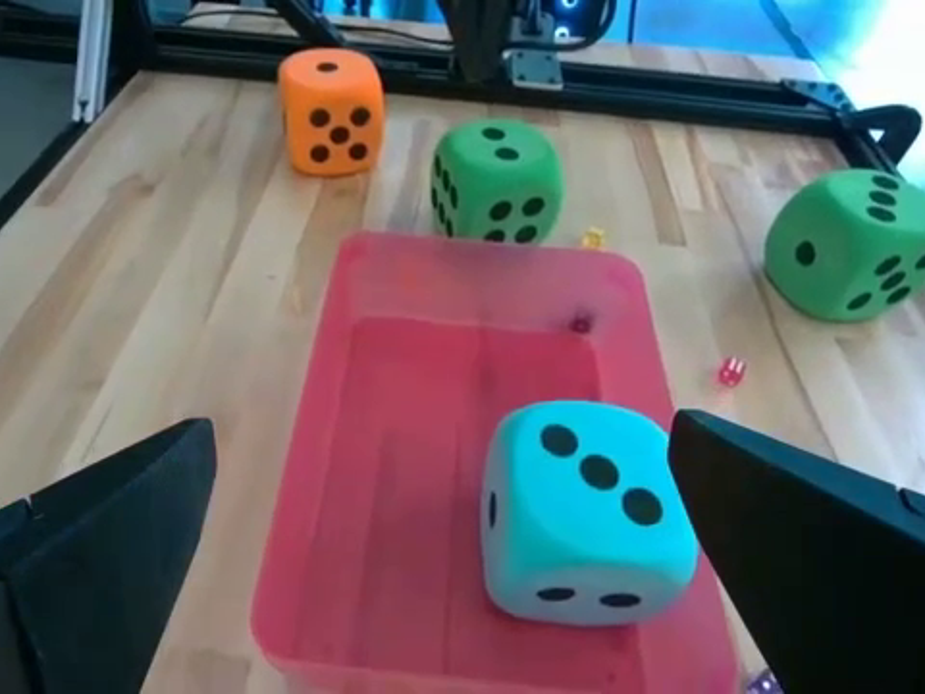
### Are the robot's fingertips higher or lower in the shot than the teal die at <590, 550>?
higher

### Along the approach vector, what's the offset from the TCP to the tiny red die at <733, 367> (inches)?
11in

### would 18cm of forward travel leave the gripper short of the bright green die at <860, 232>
yes

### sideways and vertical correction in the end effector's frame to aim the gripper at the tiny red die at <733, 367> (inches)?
8in right and 4in down

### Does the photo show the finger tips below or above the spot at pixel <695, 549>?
above

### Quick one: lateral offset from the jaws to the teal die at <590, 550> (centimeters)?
6cm right

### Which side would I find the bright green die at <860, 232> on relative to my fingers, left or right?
right

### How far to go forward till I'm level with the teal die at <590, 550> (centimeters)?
11cm

